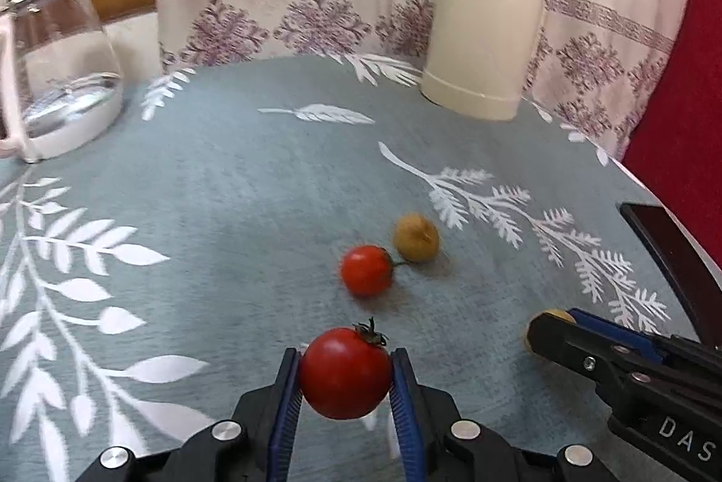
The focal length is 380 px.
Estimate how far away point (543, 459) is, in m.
0.067
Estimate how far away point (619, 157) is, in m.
0.861
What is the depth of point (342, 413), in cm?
10.7
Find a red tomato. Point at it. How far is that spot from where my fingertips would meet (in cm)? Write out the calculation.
Where the fingertips would meet: at (342, 365), depth ≈ 13.1 cm
Red tomato: at (345, 374), depth ≈ 10.4 cm
Ahead = object depth - fingertip depth = 10.4 - 13.1 = -2.7 cm
Right of the fingertips ≈ 0.1 cm
Down from the fingertips ≈ -0.4 cm
Distance = √(ahead² + right² + down²) = √((-2.7)² + 0.1² + (-0.4)²) = 2.7 cm
